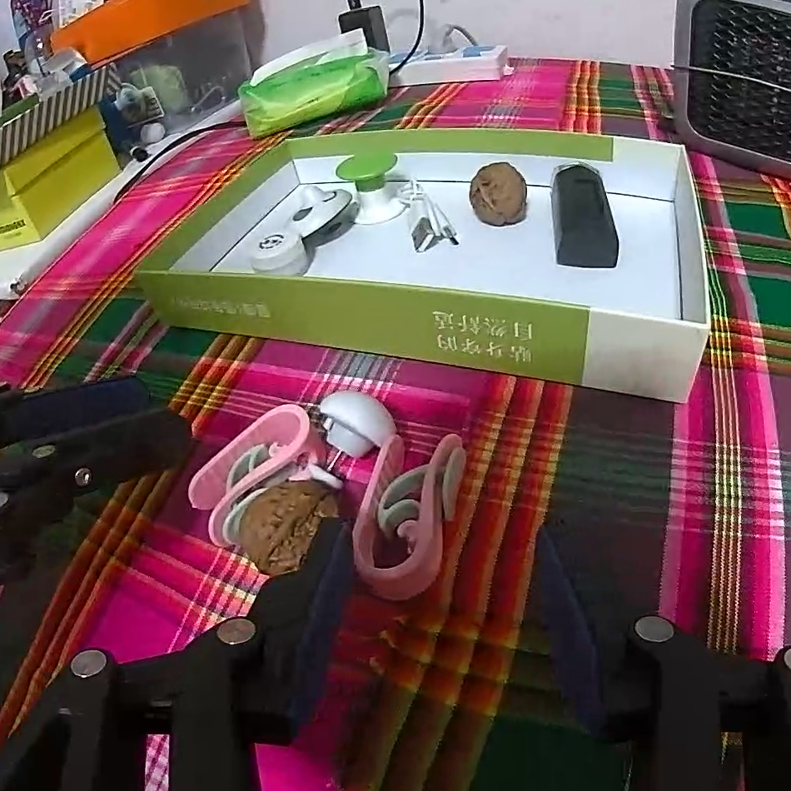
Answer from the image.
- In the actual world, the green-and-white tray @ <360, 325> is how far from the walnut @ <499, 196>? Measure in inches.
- 3.9 inches
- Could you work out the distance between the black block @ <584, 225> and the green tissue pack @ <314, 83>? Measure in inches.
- 13.5 inches
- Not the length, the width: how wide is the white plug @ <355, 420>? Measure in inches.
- 0.8 inches
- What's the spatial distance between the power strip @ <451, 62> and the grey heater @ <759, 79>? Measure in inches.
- 12.5 inches
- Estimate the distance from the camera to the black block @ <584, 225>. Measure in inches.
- 8.0 inches
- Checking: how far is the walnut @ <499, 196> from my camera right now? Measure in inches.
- 8.9 inches
